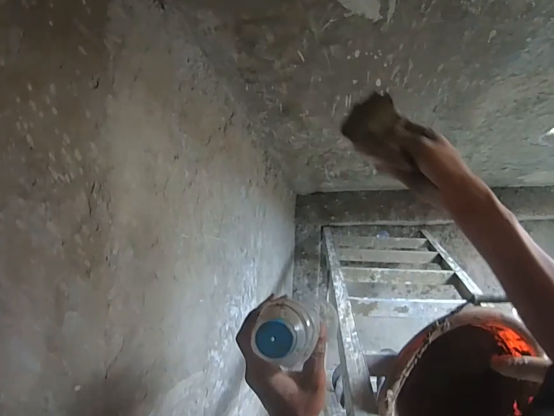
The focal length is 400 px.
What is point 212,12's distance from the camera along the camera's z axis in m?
0.570

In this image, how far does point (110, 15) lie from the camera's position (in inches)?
15.47

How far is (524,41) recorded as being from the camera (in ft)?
1.923

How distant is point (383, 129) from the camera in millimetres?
451

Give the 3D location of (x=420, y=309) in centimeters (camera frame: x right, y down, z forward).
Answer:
(38.6, 26.8, 99.1)

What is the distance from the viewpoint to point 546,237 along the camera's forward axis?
200.8 cm

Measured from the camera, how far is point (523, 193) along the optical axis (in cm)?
199.5

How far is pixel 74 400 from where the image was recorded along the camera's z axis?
0.339 metres

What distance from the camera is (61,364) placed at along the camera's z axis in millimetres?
328

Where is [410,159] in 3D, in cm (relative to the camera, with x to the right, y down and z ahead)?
(15.2, -5.7, 43.4)

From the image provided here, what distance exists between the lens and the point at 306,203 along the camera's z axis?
88.21 inches

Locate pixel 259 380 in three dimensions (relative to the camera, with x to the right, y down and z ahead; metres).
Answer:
(-0.016, 0.166, 0.357)
